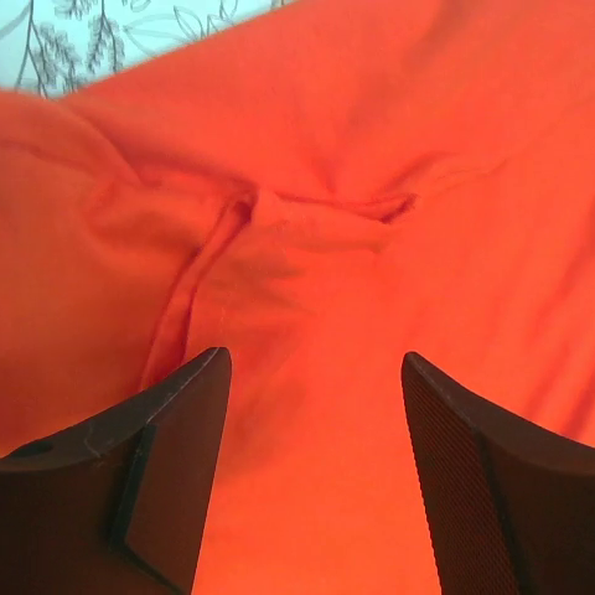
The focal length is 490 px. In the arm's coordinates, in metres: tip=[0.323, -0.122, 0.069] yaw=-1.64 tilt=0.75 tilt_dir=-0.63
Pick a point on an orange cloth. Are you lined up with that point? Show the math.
Orange cloth: at (339, 186)
Going straight down, the gripper lands at: (259, 318)
Gap right in the picture ≈ 0.030 m
Gap up in the picture ≈ 0.050 m
Picture right, in the arm's axes = (cos(yaw), sin(yaw)) = (cos(-1.64), sin(-1.64)) = (-0.069, -0.998)
Picture up, in the arm's axes = (-sin(yaw), cos(yaw)) = (0.998, -0.069)
Move = gap right · picture right + gap up · picture up = 0.030 · (-0.069, -0.998) + 0.050 · (0.998, -0.069) = (0.048, -0.033) m
Target = tip + move = (0.323, -0.122) + (0.048, -0.033) = (0.371, -0.155) m
Length of the move = √(0.048² + (-0.033)²) = 0.058 m
Lined up (within 0.02 m)? 0.058 ≥ 0.02, so no
